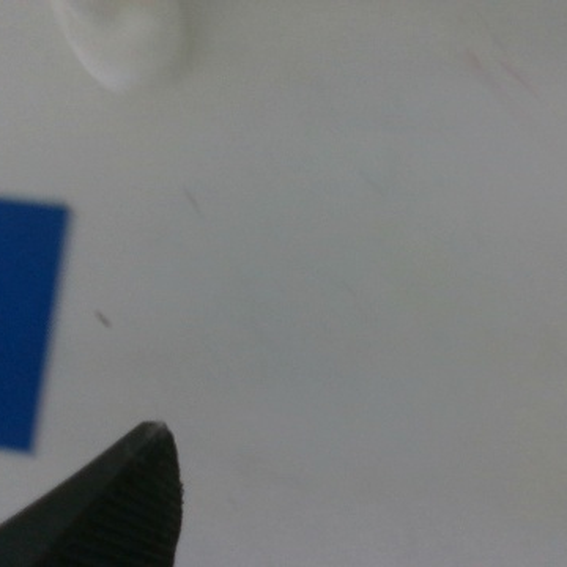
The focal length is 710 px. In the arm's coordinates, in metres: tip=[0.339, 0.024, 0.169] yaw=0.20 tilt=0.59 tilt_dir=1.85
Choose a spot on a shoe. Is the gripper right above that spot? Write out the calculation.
Shoe: at (123, 37)
Where the gripper would land: (393, 467)
Error right in the image ≈ -0.118 m
Error up in the image ≈ 0.184 m
Image right, in the arm's axes = (cos(yaw), sin(yaw)) = (cos(0.20), sin(0.20)) = (0.980, 0.199)
Image up, in the arm's axes = (-sin(yaw), cos(yaw)) = (-0.199, 0.980)
Move = error right * image right + error up * image up = -0.118 * (0.980, 0.199) + 0.184 * (-0.199, 0.980) = (-0.152, 0.157) m
Goal = tip + move = (0.339, 0.024) + (-0.152, 0.157) = (0.187, 0.181) m
Distance to move = sqrt((-0.152)^2 + 0.157^2) = 0.219 m
Lined up (within 0.02 m)? 0.219 >= 0.02, so no
